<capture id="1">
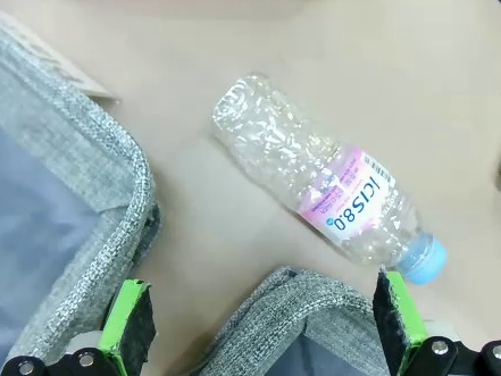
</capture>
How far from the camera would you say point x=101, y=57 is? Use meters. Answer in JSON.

{"value_m": 0.261}

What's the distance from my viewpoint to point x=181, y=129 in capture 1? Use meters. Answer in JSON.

{"value_m": 0.264}

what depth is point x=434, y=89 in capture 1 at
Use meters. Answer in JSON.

{"value_m": 0.294}

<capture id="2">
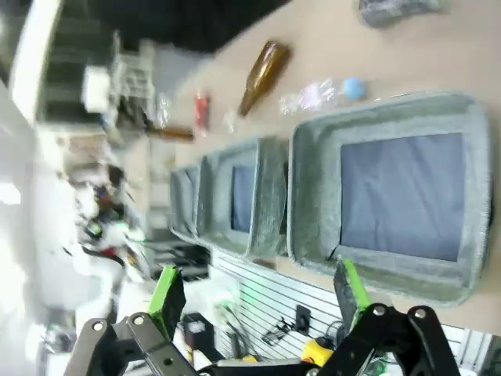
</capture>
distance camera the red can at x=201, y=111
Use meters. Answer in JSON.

{"value_m": 0.884}

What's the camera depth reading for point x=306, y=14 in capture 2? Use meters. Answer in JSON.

{"value_m": 0.500}

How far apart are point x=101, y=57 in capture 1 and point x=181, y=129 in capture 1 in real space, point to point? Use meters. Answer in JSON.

{"value_m": 0.077}

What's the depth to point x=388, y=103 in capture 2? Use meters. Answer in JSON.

{"value_m": 0.295}

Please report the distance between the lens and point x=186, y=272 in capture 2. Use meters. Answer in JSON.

{"value_m": 2.425}

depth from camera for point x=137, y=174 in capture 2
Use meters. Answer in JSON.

{"value_m": 2.414}

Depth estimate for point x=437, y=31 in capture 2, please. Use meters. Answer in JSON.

{"value_m": 0.286}

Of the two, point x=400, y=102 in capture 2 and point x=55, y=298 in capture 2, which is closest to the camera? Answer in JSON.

{"value": "point x=400, y=102 in capture 2"}

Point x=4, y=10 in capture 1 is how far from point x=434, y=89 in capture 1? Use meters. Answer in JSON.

{"value_m": 0.339}

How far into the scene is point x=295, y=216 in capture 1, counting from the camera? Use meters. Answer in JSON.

{"value_m": 0.268}

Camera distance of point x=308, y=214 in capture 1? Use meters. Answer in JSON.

{"value_m": 0.249}

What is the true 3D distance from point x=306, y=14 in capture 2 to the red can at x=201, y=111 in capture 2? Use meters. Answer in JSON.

{"value_m": 0.483}

